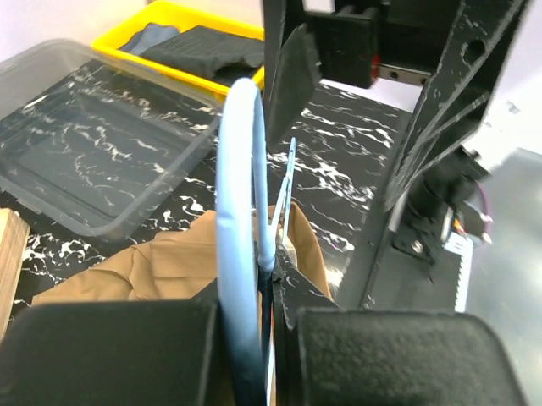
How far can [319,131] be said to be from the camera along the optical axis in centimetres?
65.9

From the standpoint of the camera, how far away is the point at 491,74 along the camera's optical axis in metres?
0.162

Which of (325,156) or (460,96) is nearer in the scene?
(460,96)

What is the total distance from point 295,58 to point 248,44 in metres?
0.626

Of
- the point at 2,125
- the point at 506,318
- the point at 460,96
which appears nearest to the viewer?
the point at 460,96

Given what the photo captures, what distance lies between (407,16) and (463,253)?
0.448 meters

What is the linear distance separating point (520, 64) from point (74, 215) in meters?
0.821

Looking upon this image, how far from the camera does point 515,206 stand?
0.576m

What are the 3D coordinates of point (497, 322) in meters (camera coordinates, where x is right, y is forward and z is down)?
(0.313, 0.454, 0.162)

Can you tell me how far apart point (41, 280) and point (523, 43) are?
0.870 m

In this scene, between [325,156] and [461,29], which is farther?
[325,156]

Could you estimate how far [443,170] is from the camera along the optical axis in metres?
0.444

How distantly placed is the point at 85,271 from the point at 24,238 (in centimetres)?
12.7

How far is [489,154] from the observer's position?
408 millimetres

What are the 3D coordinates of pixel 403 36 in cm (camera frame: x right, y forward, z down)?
(7.7, 19.3, -10.0)

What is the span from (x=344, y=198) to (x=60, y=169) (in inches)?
19.41

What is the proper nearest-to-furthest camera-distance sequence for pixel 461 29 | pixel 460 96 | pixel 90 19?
pixel 461 29 < pixel 460 96 < pixel 90 19

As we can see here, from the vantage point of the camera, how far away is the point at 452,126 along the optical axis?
0.186m

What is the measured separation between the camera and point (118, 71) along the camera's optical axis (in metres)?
0.722

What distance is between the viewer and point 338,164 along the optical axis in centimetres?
61.2

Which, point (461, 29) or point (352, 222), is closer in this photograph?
point (461, 29)

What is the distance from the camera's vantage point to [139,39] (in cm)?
75.9

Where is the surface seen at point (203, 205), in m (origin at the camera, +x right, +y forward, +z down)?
(-0.112, 0.541, 0.000)
